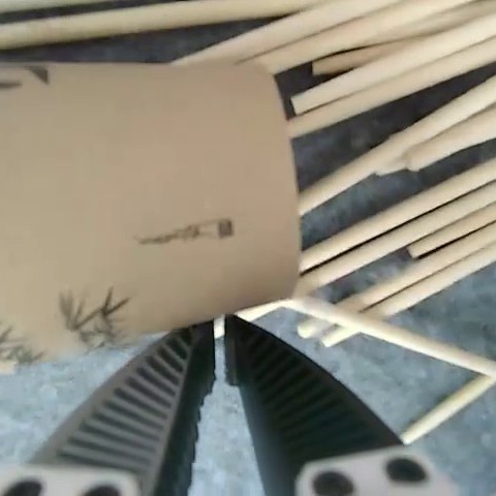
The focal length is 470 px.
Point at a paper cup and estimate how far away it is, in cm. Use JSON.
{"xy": [98, 196], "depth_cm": 8.4}
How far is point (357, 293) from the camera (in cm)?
15.7
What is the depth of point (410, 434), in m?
0.18
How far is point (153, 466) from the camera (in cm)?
7.5
